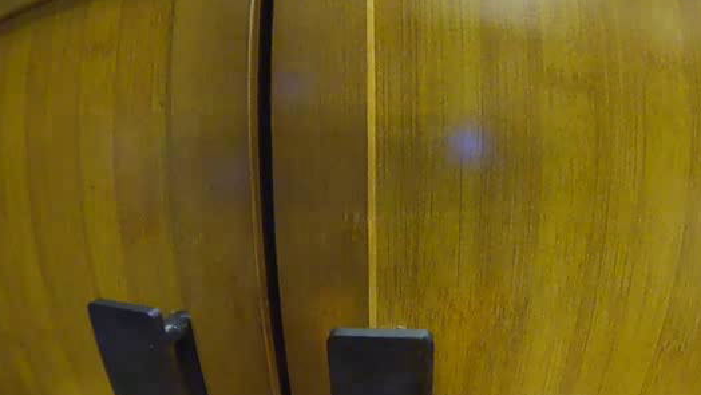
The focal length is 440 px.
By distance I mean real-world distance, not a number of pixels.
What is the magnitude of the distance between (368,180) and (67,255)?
14.5cm

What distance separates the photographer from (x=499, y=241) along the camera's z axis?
0.14m

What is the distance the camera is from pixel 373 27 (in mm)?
133

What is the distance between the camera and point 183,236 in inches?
5.89

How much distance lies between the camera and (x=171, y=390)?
0.402ft

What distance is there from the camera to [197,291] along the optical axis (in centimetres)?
15.4

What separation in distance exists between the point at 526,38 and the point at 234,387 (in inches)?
7.40

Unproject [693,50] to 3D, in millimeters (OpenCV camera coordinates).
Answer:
(127, -66, 114)

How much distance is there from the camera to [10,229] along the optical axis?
172 millimetres

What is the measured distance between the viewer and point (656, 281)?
13.2cm

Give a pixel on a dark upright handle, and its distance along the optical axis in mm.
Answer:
[380, 372], 110 mm

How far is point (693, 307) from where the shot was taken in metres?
0.13

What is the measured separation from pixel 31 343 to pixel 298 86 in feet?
0.75

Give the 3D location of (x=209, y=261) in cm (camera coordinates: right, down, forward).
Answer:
(-5.2, 2.6, 15.0)

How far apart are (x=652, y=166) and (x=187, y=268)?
0.582 feet
